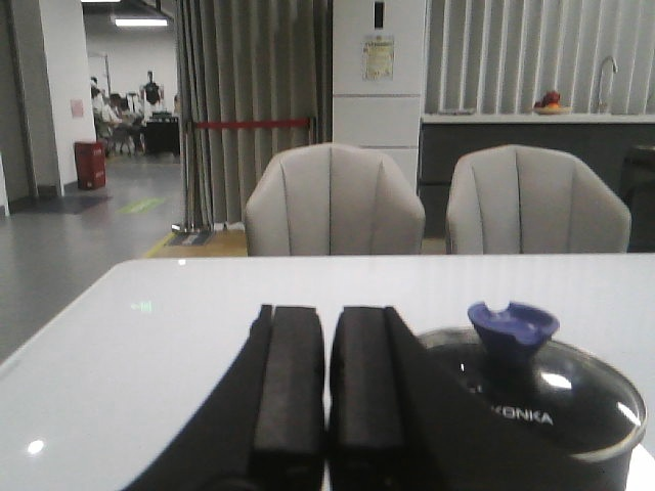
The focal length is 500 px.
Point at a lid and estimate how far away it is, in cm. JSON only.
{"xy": [567, 396], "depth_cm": 32.8}
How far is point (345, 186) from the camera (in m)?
1.404
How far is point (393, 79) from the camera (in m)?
3.097
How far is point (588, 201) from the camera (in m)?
1.337
